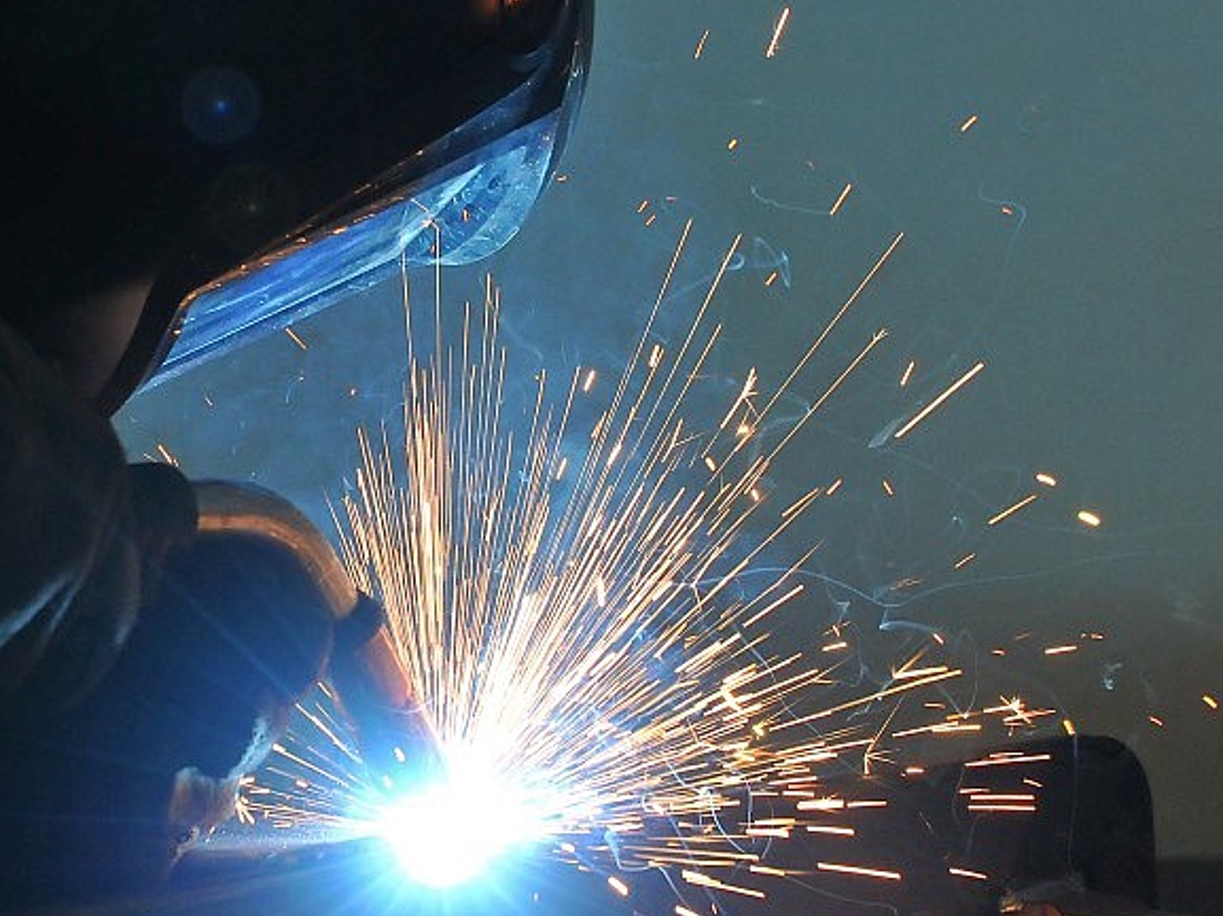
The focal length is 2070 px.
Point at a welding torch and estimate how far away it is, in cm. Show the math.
Location: (350, 637)
Edge pixels: (234, 482), (429, 770)
Span in the image = √((429 - 234)² + (770 - 482)²) = 348 px
True span ≈ 14.0 cm
Distance from the camera = focal length × true span / span in the image = 2070 × 14.0 / 348 = 83.3 cm
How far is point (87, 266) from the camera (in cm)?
69.4
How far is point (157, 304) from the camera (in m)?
0.72
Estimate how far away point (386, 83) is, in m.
0.70
